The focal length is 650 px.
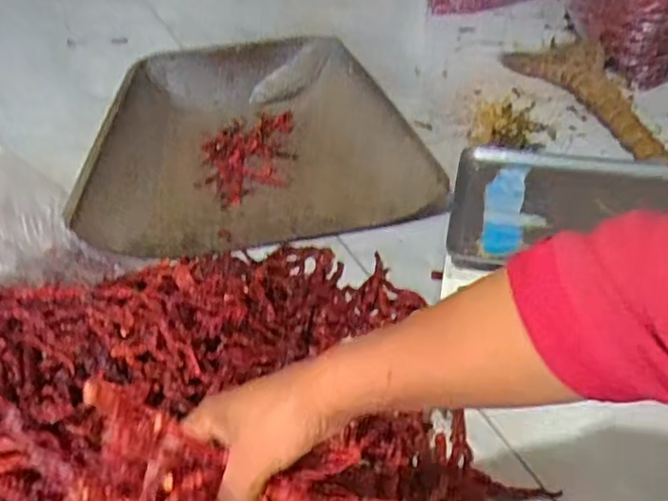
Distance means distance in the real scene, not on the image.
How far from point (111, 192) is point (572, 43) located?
3.595 feet

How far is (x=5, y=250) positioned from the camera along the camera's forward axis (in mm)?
843

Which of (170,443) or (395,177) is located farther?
(395,177)

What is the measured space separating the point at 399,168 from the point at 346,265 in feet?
0.635

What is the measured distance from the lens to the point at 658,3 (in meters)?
1.296

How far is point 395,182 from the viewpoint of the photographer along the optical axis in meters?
1.016

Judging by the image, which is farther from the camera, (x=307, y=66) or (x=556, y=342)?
(x=307, y=66)

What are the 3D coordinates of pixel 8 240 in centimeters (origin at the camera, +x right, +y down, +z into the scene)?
(-42.8, -1.3, 85.1)

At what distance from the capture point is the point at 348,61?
3.620ft

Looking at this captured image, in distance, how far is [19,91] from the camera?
4.296ft

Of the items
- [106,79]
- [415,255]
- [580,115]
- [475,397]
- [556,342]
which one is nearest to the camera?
[556,342]

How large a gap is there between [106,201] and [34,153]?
0.959 ft

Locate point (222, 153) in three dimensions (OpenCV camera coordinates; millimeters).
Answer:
(-186, -163, 1082)

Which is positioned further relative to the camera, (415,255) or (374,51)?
(374,51)

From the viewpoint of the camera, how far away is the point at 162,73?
42.96 inches

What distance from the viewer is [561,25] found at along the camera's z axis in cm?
151.1

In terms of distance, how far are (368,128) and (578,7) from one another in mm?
791

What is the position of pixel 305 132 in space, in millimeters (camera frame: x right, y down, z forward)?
(-49, -204, 1115)

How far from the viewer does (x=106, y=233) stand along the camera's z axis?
2.996 feet

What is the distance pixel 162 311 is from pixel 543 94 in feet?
3.048

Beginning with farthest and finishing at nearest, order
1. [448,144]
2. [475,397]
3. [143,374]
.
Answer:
[448,144] → [143,374] → [475,397]

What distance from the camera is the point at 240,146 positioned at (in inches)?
42.00

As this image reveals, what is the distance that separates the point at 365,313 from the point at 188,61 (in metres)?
0.555
